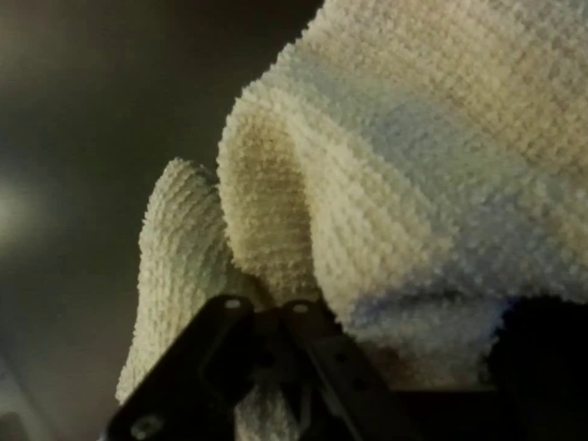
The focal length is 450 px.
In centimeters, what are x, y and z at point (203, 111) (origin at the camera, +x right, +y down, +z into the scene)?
(-4.1, -5.0, 20.5)

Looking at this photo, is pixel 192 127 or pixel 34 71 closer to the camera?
pixel 192 127

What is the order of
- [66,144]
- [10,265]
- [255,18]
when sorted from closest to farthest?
[255,18] → [66,144] → [10,265]

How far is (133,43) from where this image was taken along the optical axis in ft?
0.73

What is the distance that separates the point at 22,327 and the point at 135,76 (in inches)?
9.47

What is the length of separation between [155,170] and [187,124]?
0.112ft

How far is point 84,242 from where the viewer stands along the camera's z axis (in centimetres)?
28.2

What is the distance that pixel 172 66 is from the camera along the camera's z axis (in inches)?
8.30

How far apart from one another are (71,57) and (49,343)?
207 mm

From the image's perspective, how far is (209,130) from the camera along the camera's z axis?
0.21 metres

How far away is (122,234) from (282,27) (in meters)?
0.15

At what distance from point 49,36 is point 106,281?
147 mm

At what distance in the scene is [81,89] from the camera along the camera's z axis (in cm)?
25.3

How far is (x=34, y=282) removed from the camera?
1.078ft

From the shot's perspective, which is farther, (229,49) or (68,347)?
(68,347)

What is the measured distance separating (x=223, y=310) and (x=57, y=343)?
0.26 meters

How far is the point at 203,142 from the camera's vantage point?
209 mm

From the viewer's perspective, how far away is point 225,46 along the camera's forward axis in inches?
7.49

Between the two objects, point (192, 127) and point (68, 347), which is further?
point (68, 347)

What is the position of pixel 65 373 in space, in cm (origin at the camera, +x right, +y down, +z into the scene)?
(-16.5, 11.1, 32.6)

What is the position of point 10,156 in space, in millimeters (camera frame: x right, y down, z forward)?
(-197, -44, 313)

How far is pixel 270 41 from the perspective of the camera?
0.581 feet

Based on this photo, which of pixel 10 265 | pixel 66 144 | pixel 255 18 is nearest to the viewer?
pixel 255 18
